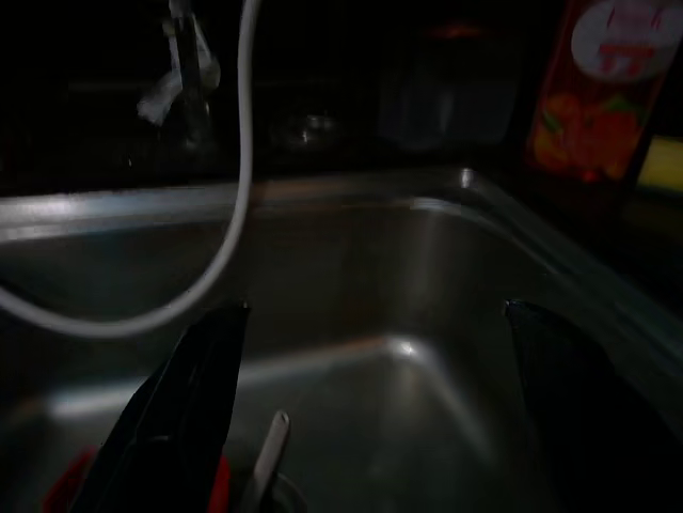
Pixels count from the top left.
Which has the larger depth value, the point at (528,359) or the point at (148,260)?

The point at (148,260) is more distant.

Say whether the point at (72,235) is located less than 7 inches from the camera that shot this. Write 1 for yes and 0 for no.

0

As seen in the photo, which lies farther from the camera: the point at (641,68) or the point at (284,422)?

It would be the point at (284,422).

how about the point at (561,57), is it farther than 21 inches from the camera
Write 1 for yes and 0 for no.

0

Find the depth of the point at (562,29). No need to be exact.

Somewhere near 14 inches.

